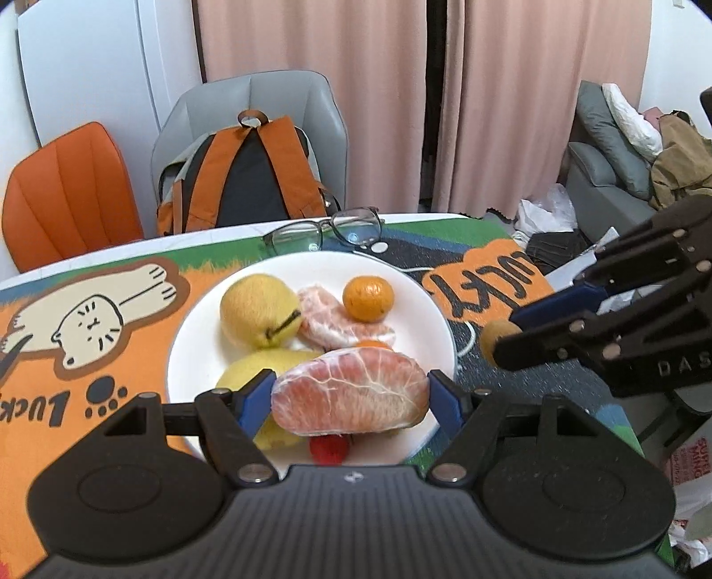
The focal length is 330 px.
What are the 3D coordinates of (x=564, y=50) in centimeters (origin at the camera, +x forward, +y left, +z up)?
(104.1, -105.4, 122.1)

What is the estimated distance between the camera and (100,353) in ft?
0.86

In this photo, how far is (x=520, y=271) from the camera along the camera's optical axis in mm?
335

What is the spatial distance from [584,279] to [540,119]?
1.71m

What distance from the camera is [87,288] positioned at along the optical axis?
1.095 ft

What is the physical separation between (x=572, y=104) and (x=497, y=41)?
24.33 inches

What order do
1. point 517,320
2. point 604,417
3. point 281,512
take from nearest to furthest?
point 281,512
point 517,320
point 604,417

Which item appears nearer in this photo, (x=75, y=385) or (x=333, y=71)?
(x=75, y=385)

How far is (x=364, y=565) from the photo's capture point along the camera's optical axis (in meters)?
0.04

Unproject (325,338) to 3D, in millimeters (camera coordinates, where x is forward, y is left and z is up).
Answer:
(246, 20, -31)

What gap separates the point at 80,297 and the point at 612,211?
1888 millimetres

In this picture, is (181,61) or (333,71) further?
(333,71)

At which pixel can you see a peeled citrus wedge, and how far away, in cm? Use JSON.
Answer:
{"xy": [351, 397], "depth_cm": 14.3}

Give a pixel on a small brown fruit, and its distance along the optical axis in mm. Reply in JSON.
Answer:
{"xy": [494, 336], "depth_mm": 154}

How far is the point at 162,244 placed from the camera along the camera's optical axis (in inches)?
15.43

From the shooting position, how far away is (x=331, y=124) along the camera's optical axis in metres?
0.61

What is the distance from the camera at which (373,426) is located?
143 mm

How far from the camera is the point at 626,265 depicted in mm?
122

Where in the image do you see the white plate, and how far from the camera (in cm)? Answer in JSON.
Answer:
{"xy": [423, 311], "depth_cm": 25.0}

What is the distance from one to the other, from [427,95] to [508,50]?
465 mm
